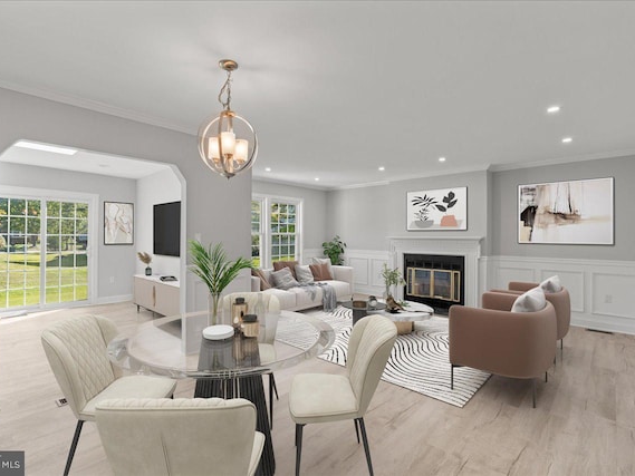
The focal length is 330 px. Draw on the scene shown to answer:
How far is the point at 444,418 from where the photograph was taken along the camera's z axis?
99.3 inches

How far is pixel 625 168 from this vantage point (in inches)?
190

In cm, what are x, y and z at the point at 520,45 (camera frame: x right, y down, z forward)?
(127, -121, 213)

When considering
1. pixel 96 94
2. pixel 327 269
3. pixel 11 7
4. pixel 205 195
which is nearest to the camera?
pixel 11 7

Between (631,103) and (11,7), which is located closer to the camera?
(11,7)

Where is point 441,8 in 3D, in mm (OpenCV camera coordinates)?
(645, -1202, 1762)

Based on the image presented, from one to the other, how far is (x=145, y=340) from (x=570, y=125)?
14.9 ft

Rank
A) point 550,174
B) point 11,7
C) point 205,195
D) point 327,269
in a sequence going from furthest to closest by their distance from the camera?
point 327,269 → point 550,174 → point 205,195 → point 11,7

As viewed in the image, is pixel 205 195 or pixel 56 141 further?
pixel 205 195

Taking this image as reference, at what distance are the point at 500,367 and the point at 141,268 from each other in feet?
21.0

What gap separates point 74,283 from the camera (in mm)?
6004

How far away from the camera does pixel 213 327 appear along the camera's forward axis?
205 centimetres

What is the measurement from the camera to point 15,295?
5319 mm

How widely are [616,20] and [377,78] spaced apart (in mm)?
1366

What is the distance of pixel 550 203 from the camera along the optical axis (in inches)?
210

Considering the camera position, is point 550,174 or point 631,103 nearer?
point 631,103

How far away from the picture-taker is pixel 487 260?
226 inches

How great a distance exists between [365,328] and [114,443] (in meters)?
1.47

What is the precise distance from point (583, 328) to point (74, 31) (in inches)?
263

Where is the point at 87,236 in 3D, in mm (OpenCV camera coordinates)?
(-4427, -20, 6197)

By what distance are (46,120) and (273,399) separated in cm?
305

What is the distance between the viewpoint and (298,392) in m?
1.89

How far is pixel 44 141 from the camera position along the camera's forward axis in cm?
271
